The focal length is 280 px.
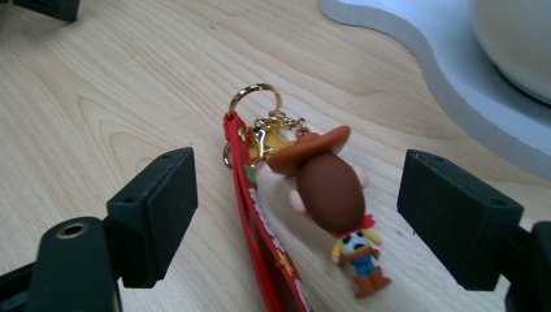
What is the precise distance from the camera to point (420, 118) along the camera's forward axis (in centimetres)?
15.8

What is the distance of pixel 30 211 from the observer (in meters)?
0.146

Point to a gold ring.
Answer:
[255,98]

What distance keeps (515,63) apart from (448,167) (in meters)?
0.080

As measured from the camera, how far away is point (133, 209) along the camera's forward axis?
62 mm

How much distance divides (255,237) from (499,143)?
0.130m

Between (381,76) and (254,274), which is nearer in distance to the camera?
(254,274)

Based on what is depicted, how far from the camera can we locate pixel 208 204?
0.462ft

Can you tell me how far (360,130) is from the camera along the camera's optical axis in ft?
0.515

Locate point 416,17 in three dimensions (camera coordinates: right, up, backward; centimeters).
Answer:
(9.6, 9.2, -18.4)

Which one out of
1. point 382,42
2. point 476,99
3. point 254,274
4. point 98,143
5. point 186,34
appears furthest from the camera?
point 186,34

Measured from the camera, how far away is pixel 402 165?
0.472 feet

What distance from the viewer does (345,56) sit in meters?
0.190

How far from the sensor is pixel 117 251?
6.4 centimetres

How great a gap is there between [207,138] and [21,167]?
0.110 meters

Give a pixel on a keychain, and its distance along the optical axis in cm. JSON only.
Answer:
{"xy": [325, 195], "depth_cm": 11.4}

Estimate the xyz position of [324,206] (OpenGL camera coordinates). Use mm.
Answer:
(21, -20, -114)

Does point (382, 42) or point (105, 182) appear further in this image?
point (382, 42)

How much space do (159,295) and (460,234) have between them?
11.6 cm

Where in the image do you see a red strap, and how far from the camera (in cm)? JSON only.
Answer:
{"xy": [263, 228], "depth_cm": 12.0}
